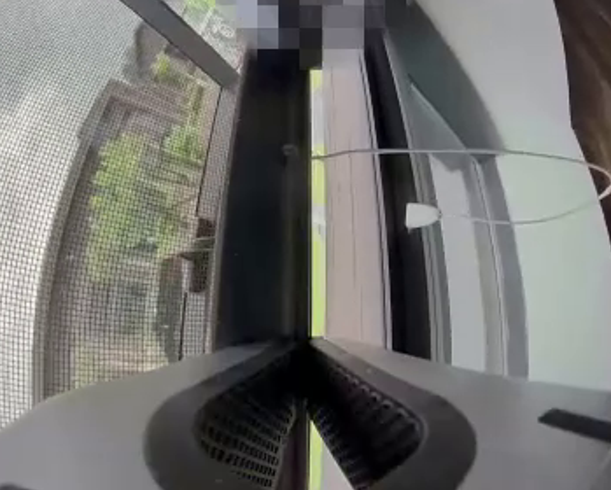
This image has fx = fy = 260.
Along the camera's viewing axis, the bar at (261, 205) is 13 centimetres out.
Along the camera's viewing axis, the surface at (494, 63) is 46 centimetres out.
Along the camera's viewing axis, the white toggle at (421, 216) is 19 centimetres out.
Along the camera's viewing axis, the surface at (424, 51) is 46 centimetres out.
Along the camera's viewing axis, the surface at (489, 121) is 66 centimetres out.
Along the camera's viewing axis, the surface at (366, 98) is 24 centimetres out.
